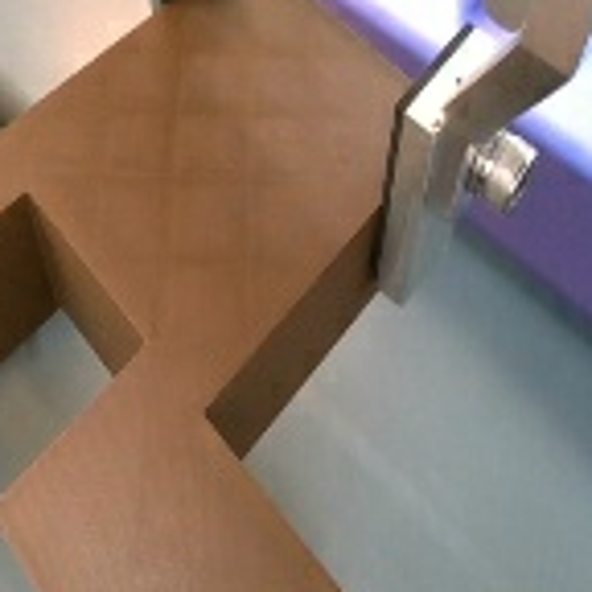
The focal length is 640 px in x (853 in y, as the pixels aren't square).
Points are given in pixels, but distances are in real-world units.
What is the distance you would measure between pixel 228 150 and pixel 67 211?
3.3 cm

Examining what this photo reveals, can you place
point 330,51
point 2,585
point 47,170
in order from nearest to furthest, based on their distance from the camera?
point 47,170, point 330,51, point 2,585

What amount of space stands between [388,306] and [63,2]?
0.672 ft

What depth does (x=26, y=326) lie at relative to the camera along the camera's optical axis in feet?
0.449

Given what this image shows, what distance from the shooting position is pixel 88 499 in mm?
97

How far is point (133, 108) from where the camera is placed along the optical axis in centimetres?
13.4

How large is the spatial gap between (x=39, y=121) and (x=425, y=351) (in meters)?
0.165

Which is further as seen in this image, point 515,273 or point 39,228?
point 515,273

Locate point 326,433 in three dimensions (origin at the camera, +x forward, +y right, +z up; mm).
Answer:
(230, 11, -37)

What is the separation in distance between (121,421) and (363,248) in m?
0.055

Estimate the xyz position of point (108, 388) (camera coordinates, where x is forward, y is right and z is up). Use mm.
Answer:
(107, -32, -12)

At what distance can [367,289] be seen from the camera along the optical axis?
14.1 centimetres

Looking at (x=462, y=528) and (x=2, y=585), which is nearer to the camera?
(x=2, y=585)

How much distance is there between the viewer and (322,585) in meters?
0.095

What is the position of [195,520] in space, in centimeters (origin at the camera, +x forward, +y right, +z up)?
(9.7, -1.5, -2.6)

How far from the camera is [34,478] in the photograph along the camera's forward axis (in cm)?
9.7

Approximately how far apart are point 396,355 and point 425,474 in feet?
0.121

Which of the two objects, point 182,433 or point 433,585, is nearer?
point 182,433

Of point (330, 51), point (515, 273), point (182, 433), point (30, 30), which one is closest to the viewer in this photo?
point (182, 433)

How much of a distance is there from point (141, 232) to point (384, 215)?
0.047m

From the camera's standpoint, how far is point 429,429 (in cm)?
23.6

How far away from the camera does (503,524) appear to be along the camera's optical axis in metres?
0.223

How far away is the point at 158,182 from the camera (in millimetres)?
126
